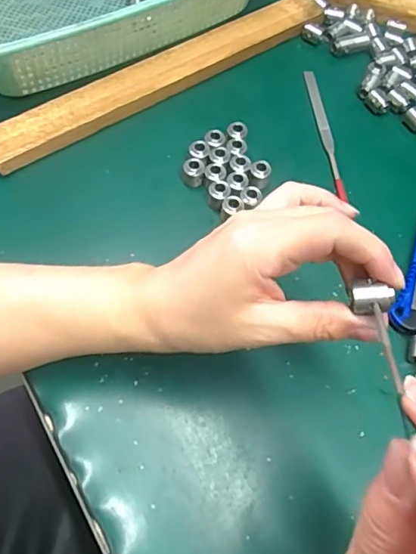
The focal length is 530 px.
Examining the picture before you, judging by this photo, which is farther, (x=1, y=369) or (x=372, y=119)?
(x=372, y=119)

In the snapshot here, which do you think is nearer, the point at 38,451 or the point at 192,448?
the point at 192,448

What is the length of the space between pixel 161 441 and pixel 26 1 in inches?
15.07

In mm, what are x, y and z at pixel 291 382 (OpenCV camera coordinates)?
(52, 62, 333)

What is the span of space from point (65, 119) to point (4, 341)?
0.581 feet

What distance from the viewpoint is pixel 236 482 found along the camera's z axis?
30.9 cm

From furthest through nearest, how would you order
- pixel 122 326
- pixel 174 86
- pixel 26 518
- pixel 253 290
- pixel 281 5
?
pixel 281 5 > pixel 174 86 > pixel 26 518 > pixel 122 326 > pixel 253 290

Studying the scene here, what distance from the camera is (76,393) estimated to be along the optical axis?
32.2cm

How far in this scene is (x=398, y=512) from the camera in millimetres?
155

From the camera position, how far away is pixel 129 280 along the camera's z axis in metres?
0.279

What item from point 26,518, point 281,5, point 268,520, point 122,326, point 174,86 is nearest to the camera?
point 122,326

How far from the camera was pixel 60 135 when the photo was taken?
0.378 metres

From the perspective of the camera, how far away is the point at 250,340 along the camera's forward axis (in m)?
0.249

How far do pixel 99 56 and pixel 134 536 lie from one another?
322 millimetres

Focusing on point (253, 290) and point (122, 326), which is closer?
point (253, 290)

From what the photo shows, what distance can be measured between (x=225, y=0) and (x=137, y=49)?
0.272ft

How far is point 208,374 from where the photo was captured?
33.2 centimetres

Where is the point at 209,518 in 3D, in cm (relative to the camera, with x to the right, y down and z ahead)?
(0.1, 12.6, 30.0)

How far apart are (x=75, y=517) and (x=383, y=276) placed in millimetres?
264

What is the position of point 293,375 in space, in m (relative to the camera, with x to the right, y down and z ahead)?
(0.053, 0.058, 0.334)

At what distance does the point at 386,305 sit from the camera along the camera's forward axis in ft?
0.763

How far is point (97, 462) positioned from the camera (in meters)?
0.309

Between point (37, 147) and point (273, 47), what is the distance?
0.728 feet
